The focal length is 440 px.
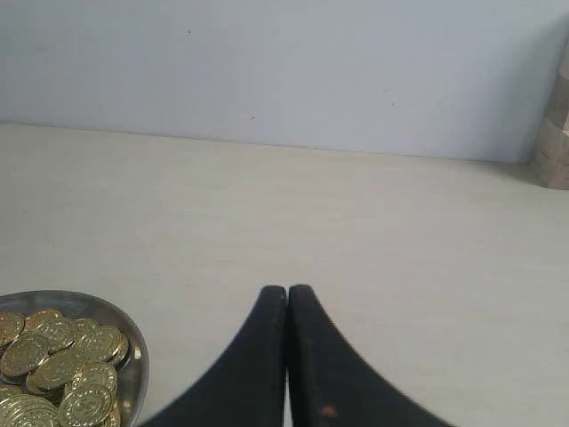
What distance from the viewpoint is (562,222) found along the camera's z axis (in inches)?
21.16

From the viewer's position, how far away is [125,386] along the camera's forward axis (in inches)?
12.16

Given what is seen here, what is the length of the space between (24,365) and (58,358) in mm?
24

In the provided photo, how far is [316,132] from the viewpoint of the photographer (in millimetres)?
687

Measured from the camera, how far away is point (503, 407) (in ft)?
1.040

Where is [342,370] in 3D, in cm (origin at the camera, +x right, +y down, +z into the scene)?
(1.0, 3.0, 7.6)

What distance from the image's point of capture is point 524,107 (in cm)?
63.0

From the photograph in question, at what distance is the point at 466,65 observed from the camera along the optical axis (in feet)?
1.992

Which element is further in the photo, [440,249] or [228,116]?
[228,116]

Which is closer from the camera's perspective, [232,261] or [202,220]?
[232,261]

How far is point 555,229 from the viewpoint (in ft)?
1.716

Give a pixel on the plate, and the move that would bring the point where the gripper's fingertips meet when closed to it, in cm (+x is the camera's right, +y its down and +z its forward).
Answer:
(135, 349), offset (-11.3, 8.2, 21.3)

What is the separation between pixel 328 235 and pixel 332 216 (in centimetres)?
3.9

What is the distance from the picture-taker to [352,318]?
384mm

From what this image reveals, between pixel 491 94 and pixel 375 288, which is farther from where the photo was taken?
pixel 491 94

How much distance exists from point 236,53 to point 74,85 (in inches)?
10.55

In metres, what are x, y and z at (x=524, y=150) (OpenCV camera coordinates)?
(0.364, -0.068, 0.665)

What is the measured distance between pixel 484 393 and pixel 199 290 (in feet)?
0.808
